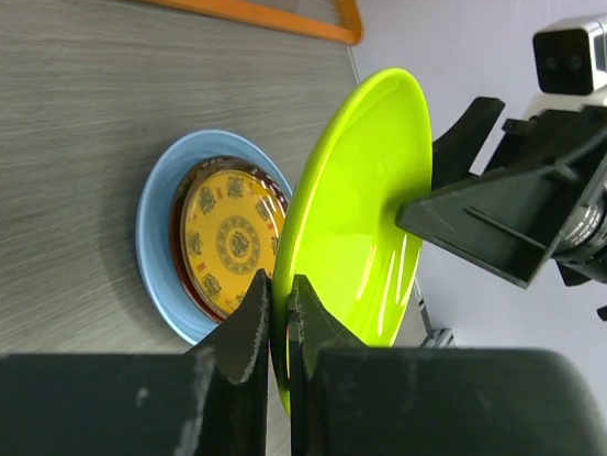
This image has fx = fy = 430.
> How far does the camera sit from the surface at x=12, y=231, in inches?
10.5 in.
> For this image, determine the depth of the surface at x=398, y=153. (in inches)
8.2 in.
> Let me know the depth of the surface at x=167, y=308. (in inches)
12.5 in.
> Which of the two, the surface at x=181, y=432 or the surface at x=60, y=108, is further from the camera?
The surface at x=60, y=108.
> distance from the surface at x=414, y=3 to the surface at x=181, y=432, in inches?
30.4 in.
